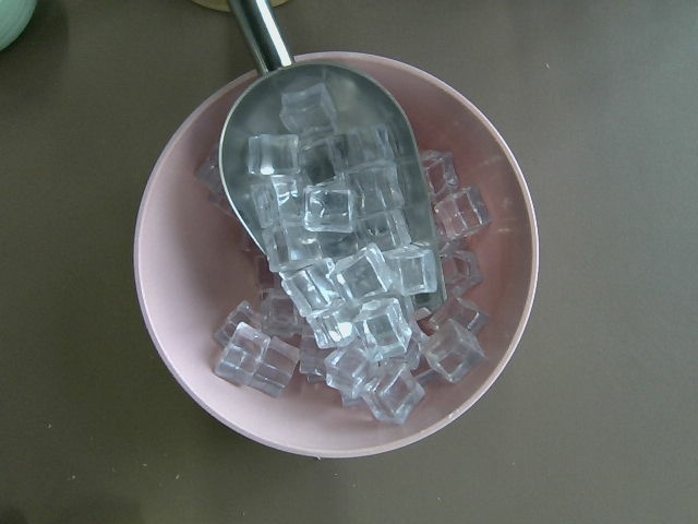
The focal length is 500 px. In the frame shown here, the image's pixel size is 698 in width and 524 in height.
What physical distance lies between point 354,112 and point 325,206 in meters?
0.050

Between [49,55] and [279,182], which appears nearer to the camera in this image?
[279,182]

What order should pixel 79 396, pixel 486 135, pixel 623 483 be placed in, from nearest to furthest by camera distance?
pixel 486 135
pixel 623 483
pixel 79 396

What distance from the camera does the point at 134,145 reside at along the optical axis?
357 millimetres

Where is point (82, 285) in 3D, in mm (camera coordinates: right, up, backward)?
(-189, -18, -355)

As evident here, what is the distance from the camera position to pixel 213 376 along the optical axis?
0.889 feet

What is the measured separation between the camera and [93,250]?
0.356 meters

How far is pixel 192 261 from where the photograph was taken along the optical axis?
0.962 feet

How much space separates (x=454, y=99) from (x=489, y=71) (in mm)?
115

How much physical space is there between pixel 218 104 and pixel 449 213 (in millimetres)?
139

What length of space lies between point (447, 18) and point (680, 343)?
0.267 meters

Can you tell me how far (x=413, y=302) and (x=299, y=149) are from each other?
100 millimetres

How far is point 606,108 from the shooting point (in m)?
0.338

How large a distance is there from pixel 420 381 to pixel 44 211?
0.289 metres

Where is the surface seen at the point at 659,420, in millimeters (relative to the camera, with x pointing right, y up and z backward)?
(202, -105, -329)

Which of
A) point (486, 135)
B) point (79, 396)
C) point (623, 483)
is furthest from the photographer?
point (79, 396)

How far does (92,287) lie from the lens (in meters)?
0.355

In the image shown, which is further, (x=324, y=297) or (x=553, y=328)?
(x=553, y=328)

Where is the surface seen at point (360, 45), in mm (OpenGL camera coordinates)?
(7, 149, -350)

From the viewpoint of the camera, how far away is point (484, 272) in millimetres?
292

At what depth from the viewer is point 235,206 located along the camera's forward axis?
259 millimetres

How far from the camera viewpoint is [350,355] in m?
0.261

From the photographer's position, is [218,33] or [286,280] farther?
[218,33]
